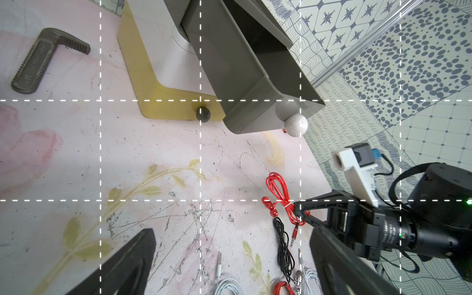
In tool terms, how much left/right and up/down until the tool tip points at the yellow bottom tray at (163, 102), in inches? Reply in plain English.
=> Go 4.3 in left and 0.9 in up.
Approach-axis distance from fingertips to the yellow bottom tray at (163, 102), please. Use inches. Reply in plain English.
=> 7.9 in in the pointing direction.
